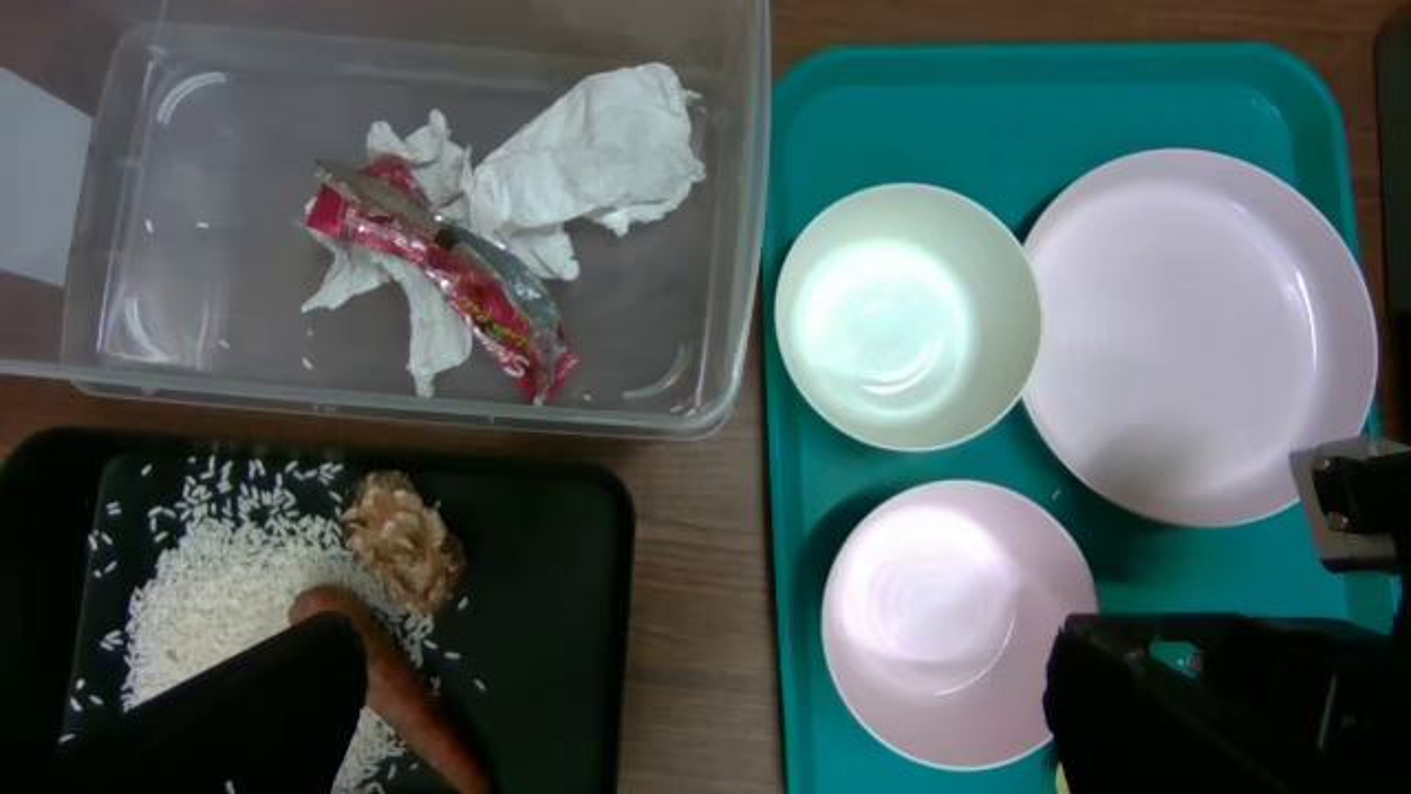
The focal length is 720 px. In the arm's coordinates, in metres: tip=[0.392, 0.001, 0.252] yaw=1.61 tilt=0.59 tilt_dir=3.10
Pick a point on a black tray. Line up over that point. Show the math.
Black tray: pixel (536, 514)
Spot straight below the gripper: (678, 535)
Error right in the picture ≈ -0.069 m
Error up in the picture ≈ 0.010 m
Picture right, in the arm's axes = (cos(yaw), sin(yaw)) = (cos(1.61), sin(1.61)) = (-0.039, 0.999)
Picture up, in the arm's axes = (-sin(yaw), cos(yaw)) = (-0.999, -0.039)
Move = error right × picture right + error up × picture up = -0.069 × (-0.039, 0.999) + 0.010 × (-0.999, -0.039) = (-0.007, -0.069) m
New position = tip + move = (0.392, 0.001) + (-0.007, -0.069) = (0.385, -0.068) m
Distance to move = √((-0.007)² + (-0.069)²) = 0.069 m
Lined up before the move (within 0.02 m)? 0.069 ≥ 0.02, so no
